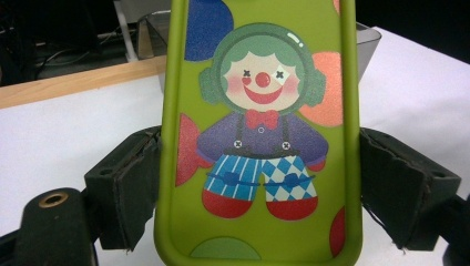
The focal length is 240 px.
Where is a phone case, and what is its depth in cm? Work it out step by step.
Position in the image: (258, 205)
Endpoints: (162, 133), (358, 133)
Size in the image = 358 − 162 = 196 px
Physical size ≈ 6.7 cm
Depth = focal length × physical size ÷ size in the image = 240 × 6.7 ÷ 196 = 8.2 cm
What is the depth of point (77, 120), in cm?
28.7
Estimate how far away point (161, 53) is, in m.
0.258
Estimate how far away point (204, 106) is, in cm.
8.4
